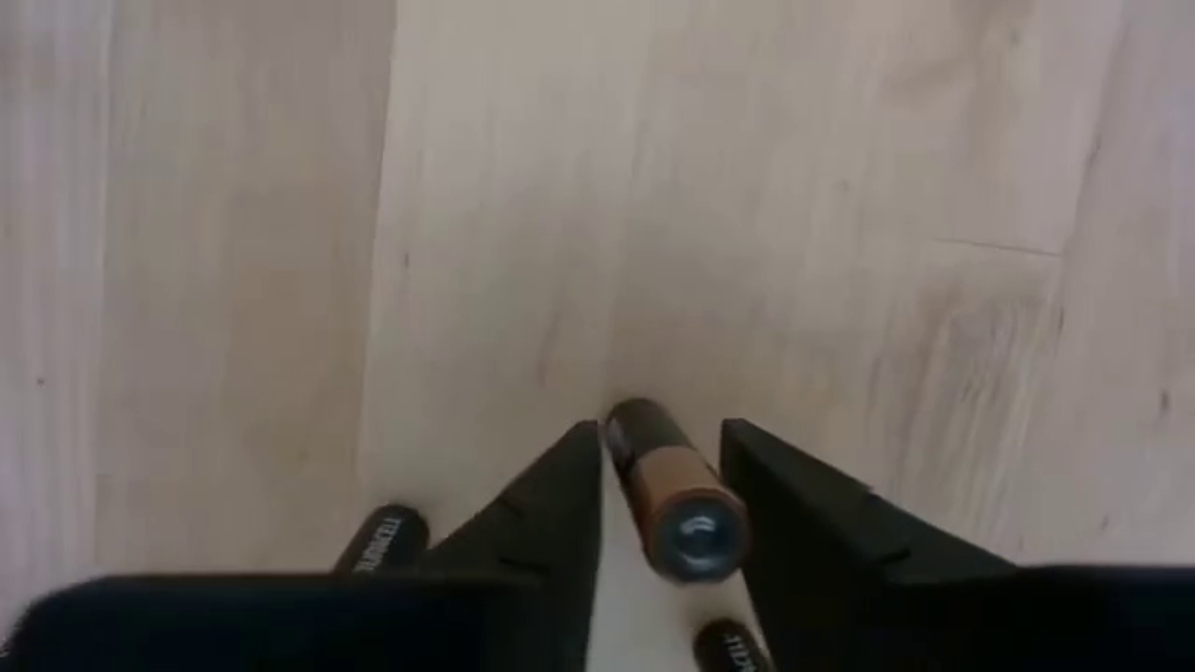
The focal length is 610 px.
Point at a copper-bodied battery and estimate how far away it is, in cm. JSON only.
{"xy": [691, 514], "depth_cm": 7.3}
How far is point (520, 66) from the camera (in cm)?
10.4
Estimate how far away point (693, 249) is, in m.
0.111
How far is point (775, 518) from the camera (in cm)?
7.7
